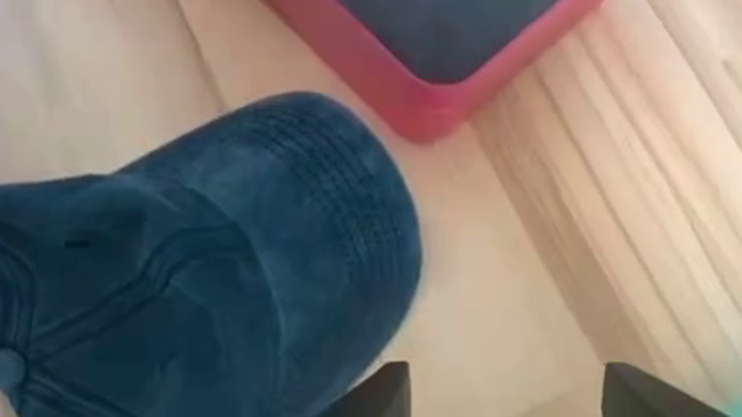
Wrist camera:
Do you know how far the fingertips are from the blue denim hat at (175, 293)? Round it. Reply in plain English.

The distance separating the blue denim hat at (175, 293) from the fingertips is 16 cm.

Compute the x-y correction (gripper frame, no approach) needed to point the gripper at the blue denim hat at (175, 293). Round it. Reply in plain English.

The in-plane displacement from the gripper axis to the blue denim hat at (175, 293) amounts to 12 cm left and 2 cm down.

